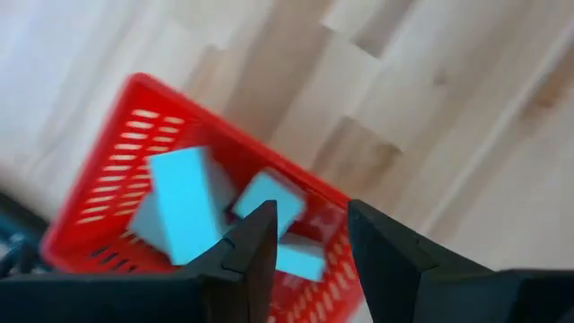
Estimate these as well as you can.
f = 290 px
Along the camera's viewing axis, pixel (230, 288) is 5 centimeters out.
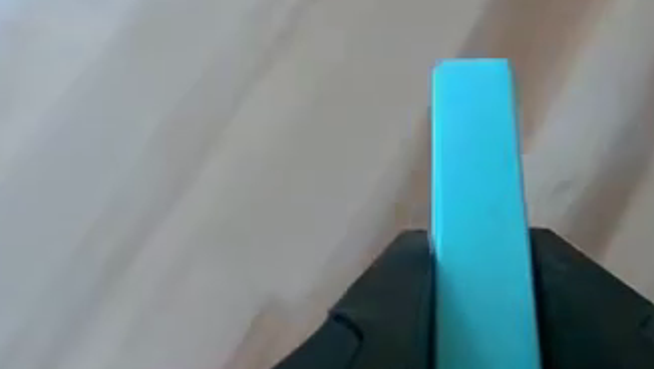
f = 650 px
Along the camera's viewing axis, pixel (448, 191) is 10 centimeters out.
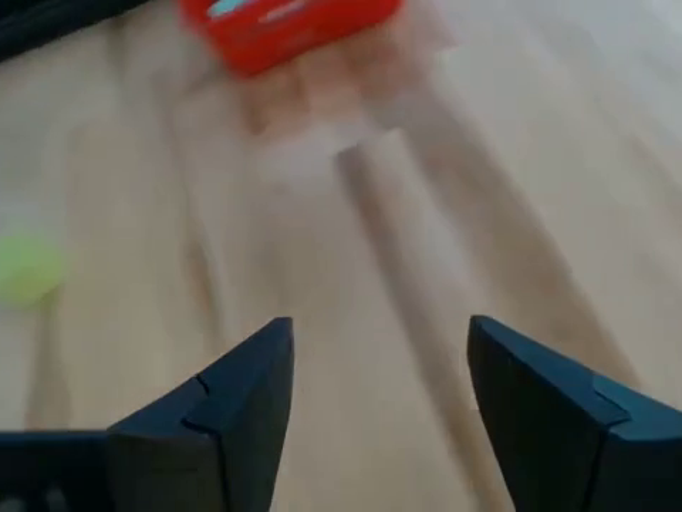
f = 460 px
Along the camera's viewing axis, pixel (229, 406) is 7 centimeters out.
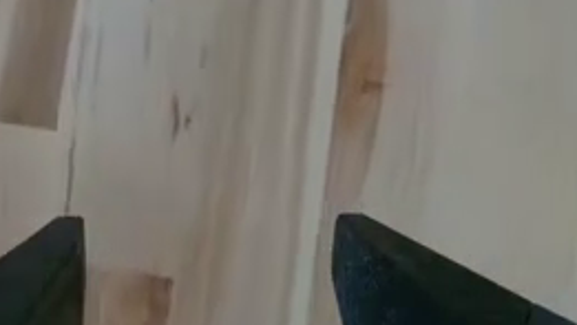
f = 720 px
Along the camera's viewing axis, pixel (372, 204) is 24 centimeters out.
